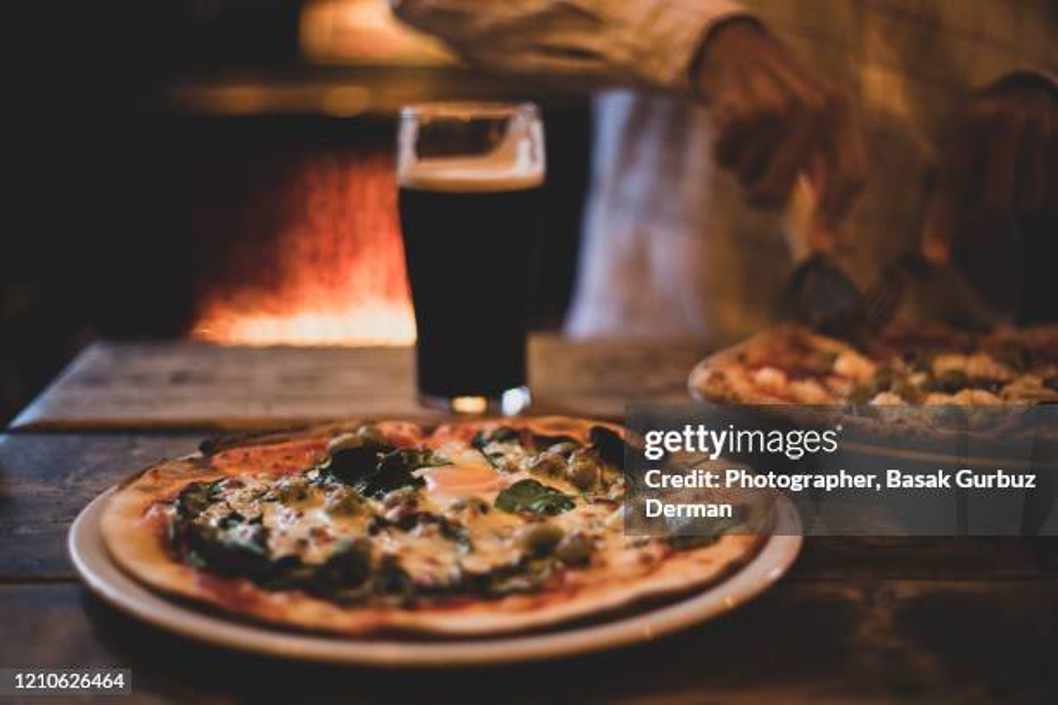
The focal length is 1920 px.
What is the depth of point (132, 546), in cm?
80.3
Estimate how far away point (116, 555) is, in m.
0.794
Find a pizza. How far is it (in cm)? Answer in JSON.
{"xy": [407, 526], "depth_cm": 83.1}
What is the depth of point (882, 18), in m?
1.484
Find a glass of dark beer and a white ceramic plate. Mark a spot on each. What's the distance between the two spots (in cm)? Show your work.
Glass of dark beer: pixel (471, 246), depth ~ 108.2 cm
White ceramic plate: pixel (422, 650), depth ~ 72.5 cm
Gap in the image plane ~ 17.2 cm
Depth gap = 108.2 - 72.5 = 35.7 cm
Distance = sqrt(gap in the image plane**2 + depth gap**2) = sqrt(17.2**2 + 35.7**2) = 39.6 cm
